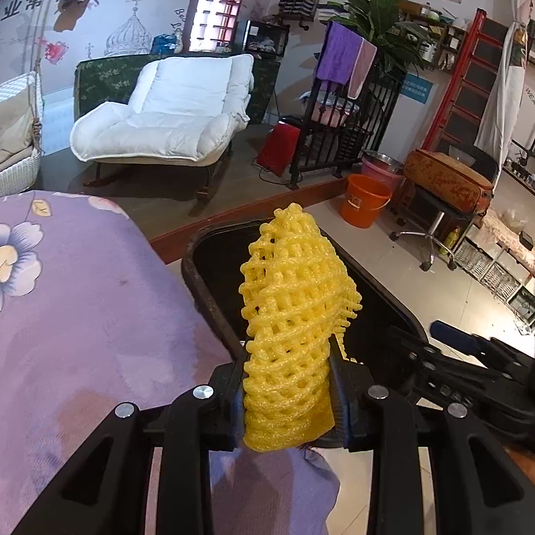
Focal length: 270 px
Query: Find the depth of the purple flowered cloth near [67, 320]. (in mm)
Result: The camera is 155mm from the purple flowered cloth near [67, 320].
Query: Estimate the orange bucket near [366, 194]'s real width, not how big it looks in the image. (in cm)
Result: Just about 23.8cm.
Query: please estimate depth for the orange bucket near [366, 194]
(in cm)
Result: The camera is 147.8cm from the orange bucket near [366, 194].
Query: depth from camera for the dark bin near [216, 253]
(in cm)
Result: Close to 34.9cm.
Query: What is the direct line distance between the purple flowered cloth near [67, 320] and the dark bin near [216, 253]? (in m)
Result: 0.219m or so.
